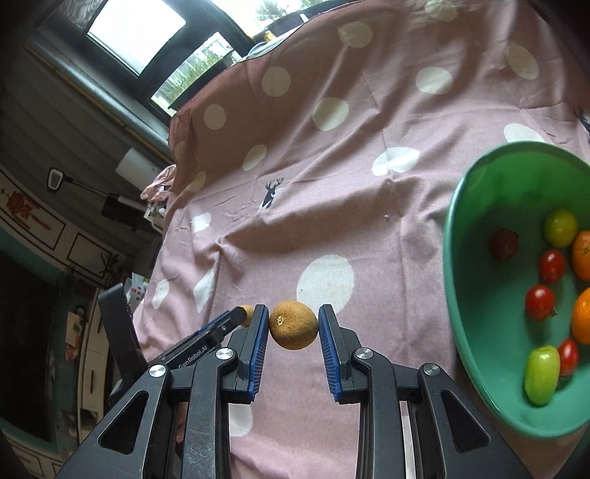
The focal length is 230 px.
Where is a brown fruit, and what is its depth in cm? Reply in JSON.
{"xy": [293, 325], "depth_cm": 11.7}
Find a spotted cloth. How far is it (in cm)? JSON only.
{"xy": [332, 184], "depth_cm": 27.5}
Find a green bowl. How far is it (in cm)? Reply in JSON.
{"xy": [452, 235], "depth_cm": 10.6}
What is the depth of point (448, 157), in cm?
20.4
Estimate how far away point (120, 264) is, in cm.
180.0
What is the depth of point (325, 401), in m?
0.172
